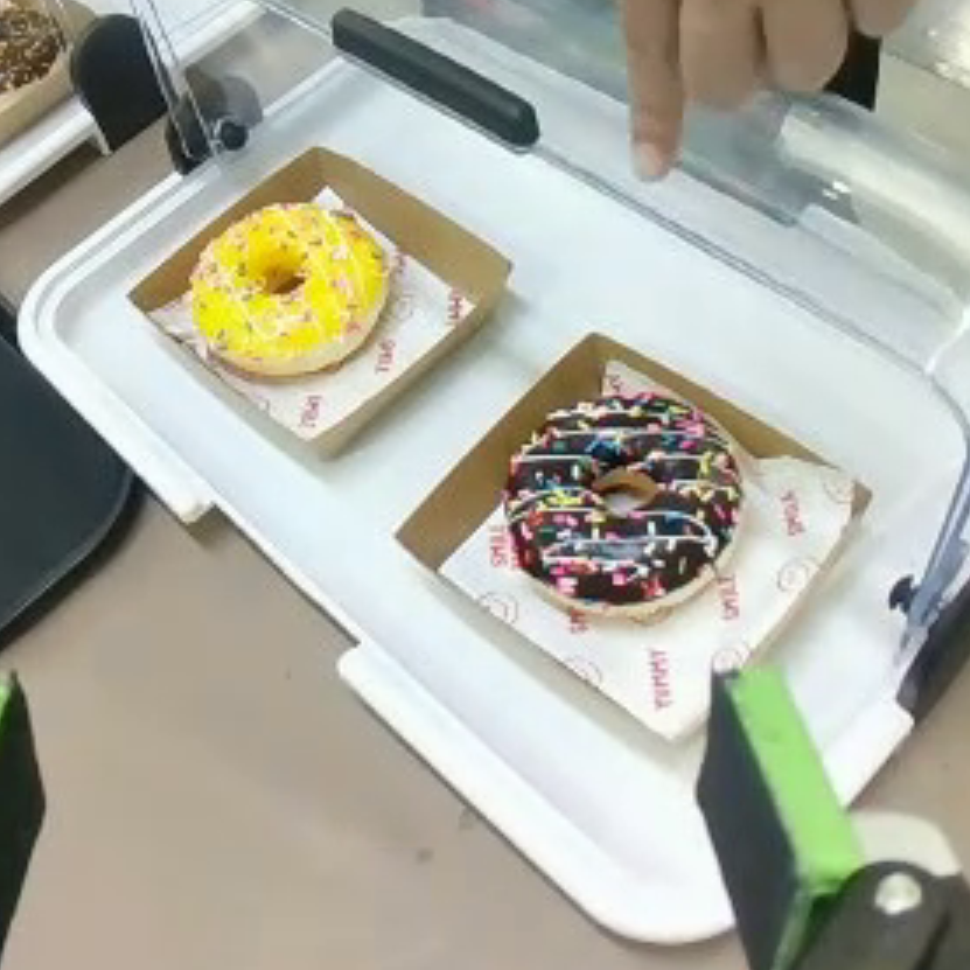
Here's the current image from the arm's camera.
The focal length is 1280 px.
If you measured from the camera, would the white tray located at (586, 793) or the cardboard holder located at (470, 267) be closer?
The white tray is closest.
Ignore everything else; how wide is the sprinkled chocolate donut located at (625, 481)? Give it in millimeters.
I'd say 88mm.
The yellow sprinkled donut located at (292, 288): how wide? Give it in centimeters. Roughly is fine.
About 9cm, judging by the image.
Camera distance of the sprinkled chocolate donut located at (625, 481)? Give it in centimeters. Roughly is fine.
I'd say 47cm.
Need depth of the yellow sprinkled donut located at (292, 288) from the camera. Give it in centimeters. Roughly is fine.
Roughly 58cm.
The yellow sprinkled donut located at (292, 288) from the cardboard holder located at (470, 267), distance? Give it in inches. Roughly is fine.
approx 3in
